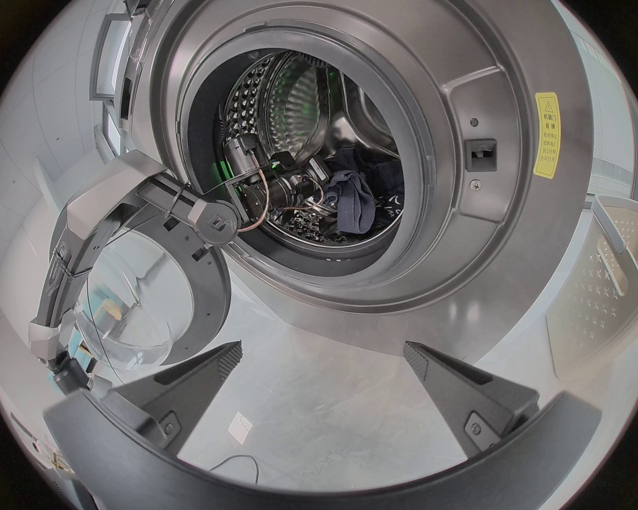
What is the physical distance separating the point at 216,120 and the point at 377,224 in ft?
1.038

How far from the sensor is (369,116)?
0.294 m

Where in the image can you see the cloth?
[351,199]

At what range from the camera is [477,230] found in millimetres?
109

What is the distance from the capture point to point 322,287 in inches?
11.47

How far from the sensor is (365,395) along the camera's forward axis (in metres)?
0.357

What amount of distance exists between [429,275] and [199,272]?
376 mm

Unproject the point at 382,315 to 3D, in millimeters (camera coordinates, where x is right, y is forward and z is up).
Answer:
(101, 260, -97)

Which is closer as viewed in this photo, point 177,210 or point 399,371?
point 177,210

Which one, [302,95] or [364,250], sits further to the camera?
[302,95]

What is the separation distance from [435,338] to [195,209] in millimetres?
408

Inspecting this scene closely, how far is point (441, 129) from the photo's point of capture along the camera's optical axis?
8.0 centimetres

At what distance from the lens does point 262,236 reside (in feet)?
1.091

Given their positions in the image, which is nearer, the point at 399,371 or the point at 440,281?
the point at 440,281

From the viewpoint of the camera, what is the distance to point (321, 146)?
1.267 feet

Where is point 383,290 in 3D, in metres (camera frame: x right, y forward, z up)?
(0.086, 0.221, -0.047)

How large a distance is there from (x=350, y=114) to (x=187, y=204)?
1.144 ft

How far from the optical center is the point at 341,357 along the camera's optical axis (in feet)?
1.517
